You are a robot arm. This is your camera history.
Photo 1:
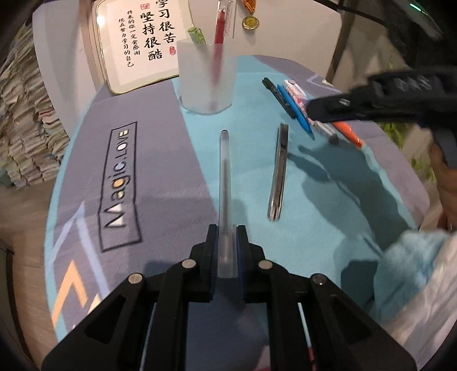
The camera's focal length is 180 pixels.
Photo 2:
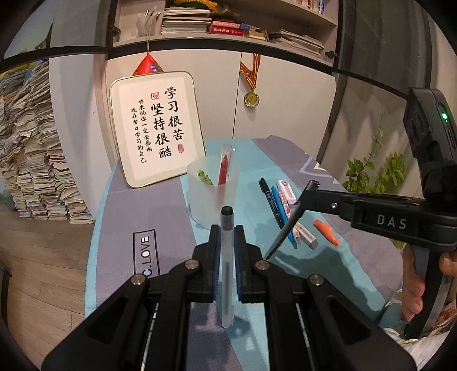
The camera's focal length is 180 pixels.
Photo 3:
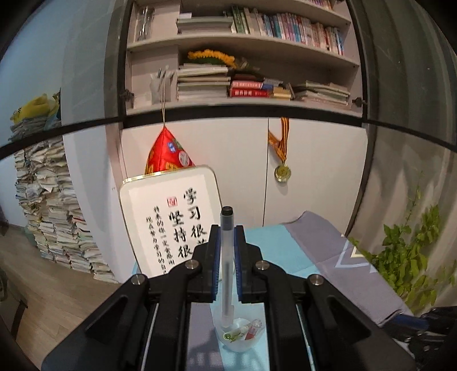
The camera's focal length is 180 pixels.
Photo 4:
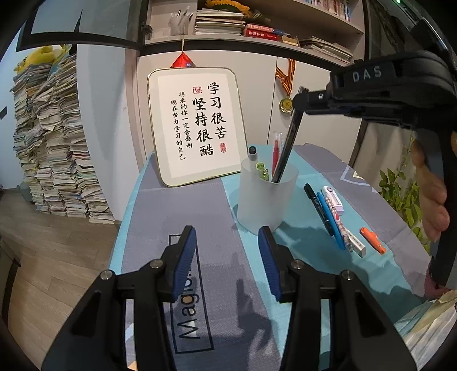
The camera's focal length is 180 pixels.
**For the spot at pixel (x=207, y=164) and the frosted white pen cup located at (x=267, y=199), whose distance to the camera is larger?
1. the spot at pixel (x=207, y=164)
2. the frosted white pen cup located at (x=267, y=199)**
1

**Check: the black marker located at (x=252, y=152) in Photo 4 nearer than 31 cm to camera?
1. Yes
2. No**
1

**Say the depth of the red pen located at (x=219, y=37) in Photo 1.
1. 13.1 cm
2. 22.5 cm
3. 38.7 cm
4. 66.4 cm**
1

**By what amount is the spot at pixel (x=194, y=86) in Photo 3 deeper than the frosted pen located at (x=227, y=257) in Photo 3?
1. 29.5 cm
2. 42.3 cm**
2

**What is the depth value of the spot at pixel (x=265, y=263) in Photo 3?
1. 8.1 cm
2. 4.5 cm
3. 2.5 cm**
1

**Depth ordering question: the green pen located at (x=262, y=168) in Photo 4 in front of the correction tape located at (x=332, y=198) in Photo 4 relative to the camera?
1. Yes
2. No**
1

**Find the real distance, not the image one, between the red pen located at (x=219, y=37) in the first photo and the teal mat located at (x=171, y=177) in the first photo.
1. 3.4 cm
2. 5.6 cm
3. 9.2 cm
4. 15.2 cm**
4

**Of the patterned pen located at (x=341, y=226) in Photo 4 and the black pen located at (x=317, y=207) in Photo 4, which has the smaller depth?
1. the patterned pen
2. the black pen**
1

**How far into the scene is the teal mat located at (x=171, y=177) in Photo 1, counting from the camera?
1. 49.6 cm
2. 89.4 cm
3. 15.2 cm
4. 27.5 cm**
3

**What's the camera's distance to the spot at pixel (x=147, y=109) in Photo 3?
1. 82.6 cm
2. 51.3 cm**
2

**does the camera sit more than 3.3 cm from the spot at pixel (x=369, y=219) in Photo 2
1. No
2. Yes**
2

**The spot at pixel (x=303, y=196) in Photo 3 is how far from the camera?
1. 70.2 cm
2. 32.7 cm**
1

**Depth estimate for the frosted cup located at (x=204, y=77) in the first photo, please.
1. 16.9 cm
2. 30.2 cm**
1

